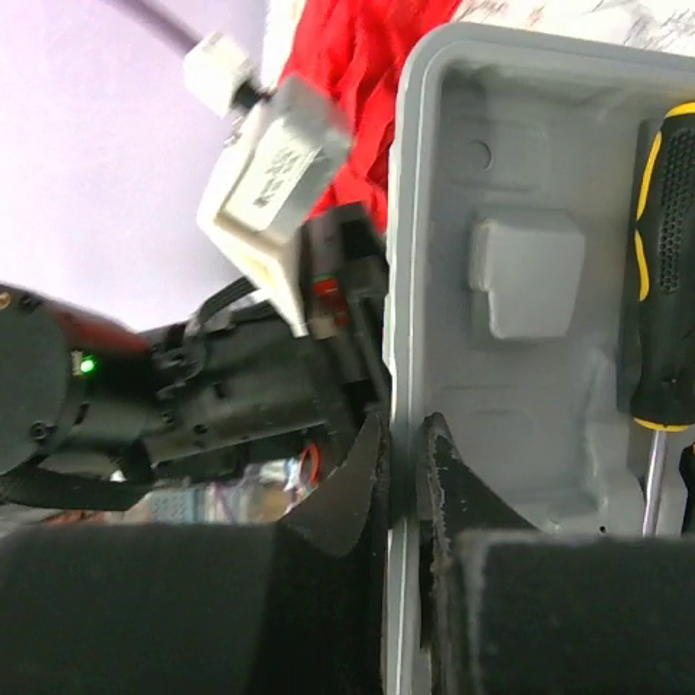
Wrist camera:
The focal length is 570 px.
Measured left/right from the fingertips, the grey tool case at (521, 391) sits 32 millimeters right.
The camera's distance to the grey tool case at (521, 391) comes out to 159 millimeters.
